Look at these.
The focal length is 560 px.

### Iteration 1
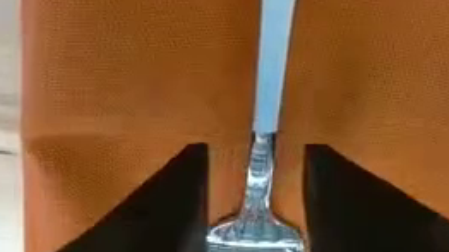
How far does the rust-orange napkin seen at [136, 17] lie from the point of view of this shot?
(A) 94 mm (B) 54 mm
A


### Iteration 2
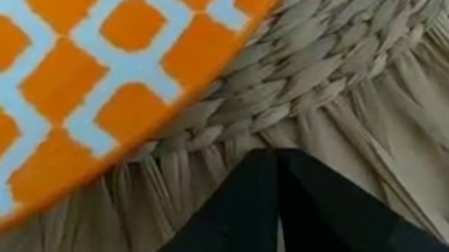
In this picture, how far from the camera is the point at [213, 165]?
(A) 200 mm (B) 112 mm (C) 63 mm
B

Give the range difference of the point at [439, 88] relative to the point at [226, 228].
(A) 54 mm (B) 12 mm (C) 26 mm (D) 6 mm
A


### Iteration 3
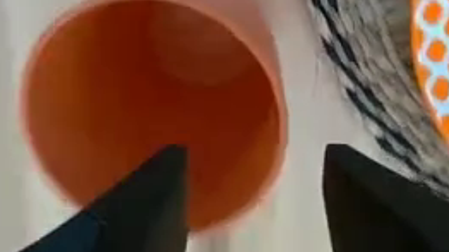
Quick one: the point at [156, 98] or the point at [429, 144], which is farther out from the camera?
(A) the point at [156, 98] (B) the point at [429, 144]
B

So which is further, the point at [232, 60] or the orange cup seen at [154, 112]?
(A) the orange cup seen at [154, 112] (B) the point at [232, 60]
B

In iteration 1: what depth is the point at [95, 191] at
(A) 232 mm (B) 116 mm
B

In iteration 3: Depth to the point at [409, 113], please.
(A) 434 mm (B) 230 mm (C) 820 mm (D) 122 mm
B

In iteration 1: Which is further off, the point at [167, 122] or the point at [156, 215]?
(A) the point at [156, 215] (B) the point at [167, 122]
B

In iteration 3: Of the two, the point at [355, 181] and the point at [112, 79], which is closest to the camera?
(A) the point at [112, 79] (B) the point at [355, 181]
B

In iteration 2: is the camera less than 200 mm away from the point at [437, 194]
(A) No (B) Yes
B

